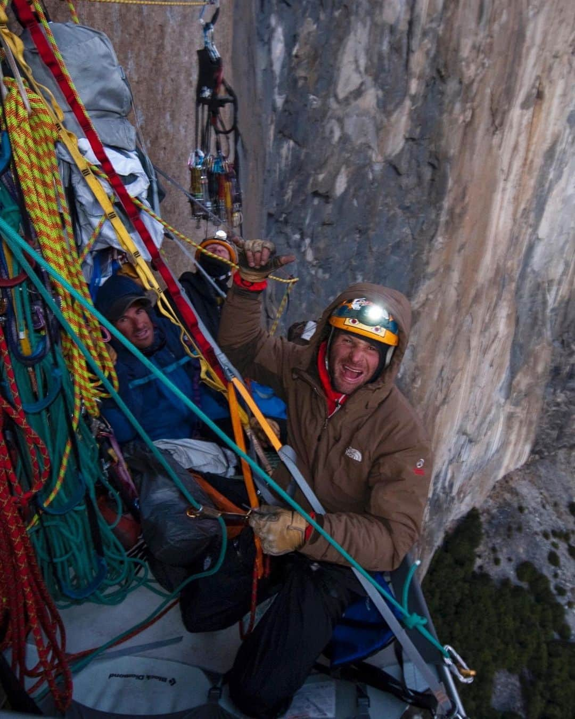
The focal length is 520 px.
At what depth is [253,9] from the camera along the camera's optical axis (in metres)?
4.50

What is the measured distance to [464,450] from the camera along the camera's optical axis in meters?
10.2

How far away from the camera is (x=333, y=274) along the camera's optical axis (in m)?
6.12

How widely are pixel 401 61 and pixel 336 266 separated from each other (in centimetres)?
219

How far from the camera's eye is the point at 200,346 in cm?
190

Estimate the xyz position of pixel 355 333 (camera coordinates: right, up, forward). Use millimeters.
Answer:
(245, 94, 1862)

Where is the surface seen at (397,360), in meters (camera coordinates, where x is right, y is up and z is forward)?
(0.40, 0.00, 1.89)

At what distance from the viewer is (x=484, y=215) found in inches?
270

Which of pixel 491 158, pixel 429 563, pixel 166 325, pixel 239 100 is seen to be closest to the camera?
pixel 166 325

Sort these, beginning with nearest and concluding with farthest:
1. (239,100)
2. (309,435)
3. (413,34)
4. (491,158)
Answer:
(309,435) → (239,100) → (413,34) → (491,158)

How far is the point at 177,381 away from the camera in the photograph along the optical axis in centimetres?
226

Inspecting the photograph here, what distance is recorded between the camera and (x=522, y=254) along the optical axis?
335 inches

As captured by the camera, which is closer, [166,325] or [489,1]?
[166,325]

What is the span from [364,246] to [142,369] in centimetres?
455

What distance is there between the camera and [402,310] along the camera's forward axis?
1.93 metres

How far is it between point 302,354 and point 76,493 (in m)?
0.97

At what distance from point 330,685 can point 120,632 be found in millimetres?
837

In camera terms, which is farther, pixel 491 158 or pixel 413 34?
pixel 491 158

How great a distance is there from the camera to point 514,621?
1286cm

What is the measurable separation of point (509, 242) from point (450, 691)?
24.1 feet

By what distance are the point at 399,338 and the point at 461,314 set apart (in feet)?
20.4

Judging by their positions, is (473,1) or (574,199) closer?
(473,1)

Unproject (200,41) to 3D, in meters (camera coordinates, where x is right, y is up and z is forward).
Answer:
(-0.63, 2.32, 3.79)
